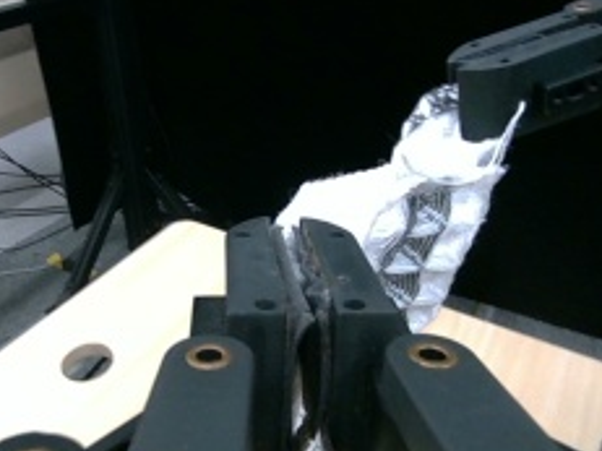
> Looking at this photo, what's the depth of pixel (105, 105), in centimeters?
Depth: 141.4 centimeters.
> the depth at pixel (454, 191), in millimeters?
It's roughly 159 millimeters from the lens.
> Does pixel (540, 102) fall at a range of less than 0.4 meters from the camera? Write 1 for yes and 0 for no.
1
